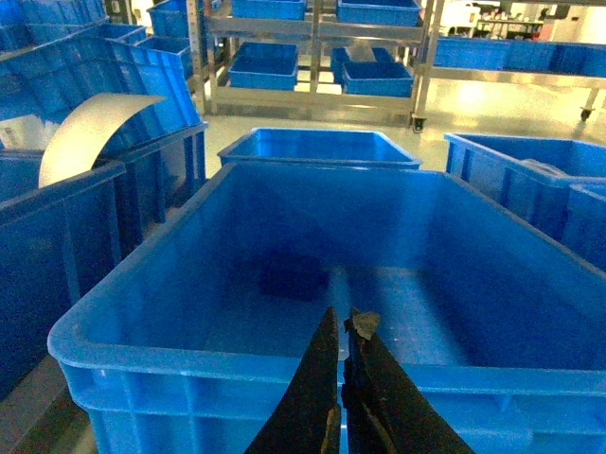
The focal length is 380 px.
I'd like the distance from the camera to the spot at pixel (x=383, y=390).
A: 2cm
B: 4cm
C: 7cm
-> C: 7cm
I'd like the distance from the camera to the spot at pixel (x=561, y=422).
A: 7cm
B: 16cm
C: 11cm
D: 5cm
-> B: 16cm
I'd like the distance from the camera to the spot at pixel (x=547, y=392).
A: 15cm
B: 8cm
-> A: 15cm
